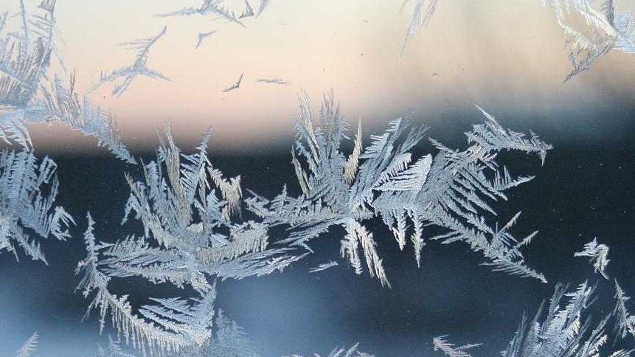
pixel (x=531, y=267) distance from lens = 3.3 in
sensor-to-frost crystal at (x=397, y=189) distance = 3.2 in
pixel (x=556, y=230) camera distance = 3.3 in
camera-to-pixel (x=170, y=233) distance = 3.2 in
